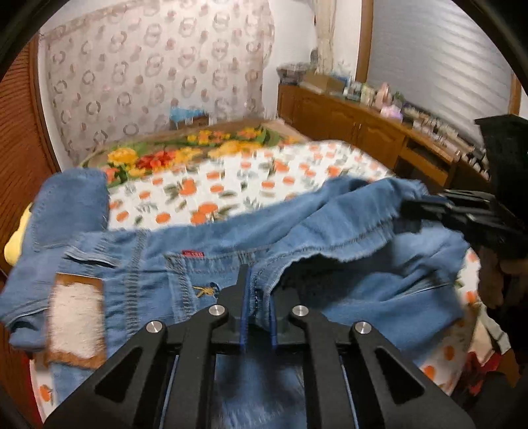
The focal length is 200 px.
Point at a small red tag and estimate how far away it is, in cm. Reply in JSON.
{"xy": [191, 253], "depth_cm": 17.1}
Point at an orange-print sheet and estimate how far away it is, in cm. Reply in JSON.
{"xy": [222, 188], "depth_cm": 29.2}
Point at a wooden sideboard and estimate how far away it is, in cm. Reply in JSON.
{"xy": [321, 116], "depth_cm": 149.1}
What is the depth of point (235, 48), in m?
1.374
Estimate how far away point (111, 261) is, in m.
0.133
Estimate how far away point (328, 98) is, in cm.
134.7
